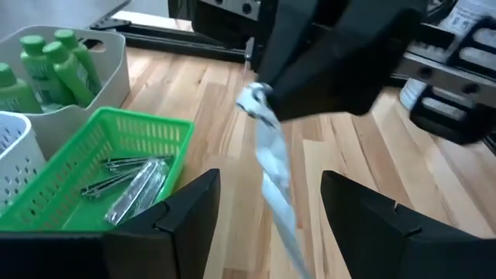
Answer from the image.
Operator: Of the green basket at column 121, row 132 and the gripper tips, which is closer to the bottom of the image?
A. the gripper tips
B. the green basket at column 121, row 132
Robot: A. the gripper tips
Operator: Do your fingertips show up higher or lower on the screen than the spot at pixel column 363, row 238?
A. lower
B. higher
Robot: B. higher
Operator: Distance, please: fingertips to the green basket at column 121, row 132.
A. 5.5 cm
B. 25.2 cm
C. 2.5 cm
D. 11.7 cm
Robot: B. 25.2 cm
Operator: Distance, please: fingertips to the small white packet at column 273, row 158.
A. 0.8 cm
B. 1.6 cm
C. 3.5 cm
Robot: C. 3.5 cm
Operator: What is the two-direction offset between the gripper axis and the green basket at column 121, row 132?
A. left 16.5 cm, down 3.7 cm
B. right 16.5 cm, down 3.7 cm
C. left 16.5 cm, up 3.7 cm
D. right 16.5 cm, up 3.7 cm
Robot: A. left 16.5 cm, down 3.7 cm
